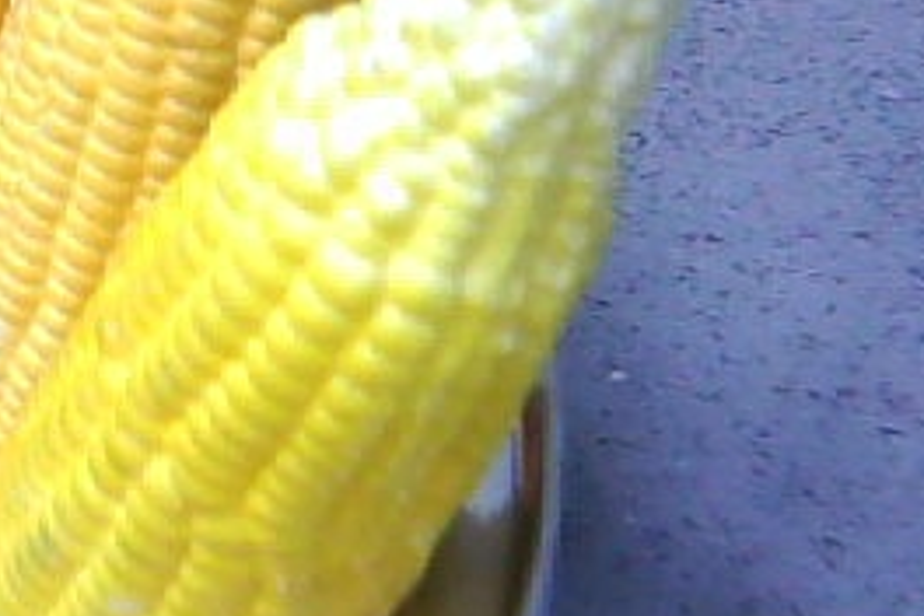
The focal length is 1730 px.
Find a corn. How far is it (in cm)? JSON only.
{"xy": [309, 344], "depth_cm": 15.8}
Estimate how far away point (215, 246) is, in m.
0.165
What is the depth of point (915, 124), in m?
0.412
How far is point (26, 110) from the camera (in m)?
0.227
